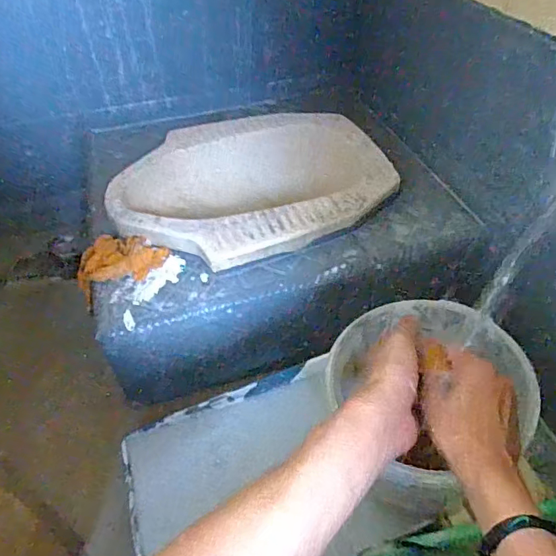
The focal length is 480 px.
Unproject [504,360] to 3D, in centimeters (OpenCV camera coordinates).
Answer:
(23.9, 8.8, 50.8)

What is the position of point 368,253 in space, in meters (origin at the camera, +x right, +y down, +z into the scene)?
(0.144, -0.038, 0.767)

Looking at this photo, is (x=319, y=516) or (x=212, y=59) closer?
(x=319, y=516)

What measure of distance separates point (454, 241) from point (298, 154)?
36.9 cm

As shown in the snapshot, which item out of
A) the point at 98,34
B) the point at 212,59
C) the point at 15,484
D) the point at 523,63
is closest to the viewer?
the point at 15,484

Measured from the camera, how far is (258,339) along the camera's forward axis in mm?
753

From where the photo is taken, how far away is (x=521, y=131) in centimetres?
66.8

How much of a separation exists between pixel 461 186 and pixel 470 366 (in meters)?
0.473

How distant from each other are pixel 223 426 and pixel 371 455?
0.408m

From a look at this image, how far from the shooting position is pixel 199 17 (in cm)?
99.3

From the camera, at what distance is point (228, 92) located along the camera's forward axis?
1.096 metres

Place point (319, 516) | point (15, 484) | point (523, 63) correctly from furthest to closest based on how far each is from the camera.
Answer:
point (523, 63) > point (15, 484) > point (319, 516)

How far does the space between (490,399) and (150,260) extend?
1.732ft

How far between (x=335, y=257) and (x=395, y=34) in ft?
1.537

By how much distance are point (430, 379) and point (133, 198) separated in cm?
63.2

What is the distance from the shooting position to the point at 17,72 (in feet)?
3.093

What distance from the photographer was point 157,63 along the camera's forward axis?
102.7 cm

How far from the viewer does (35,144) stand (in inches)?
40.68

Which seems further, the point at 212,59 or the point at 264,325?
the point at 212,59

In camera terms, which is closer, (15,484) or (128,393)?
(15,484)

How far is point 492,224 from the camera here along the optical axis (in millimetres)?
747

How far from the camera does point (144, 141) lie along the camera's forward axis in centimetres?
111.7

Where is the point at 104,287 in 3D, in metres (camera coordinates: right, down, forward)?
(-0.268, 0.015, 0.743)
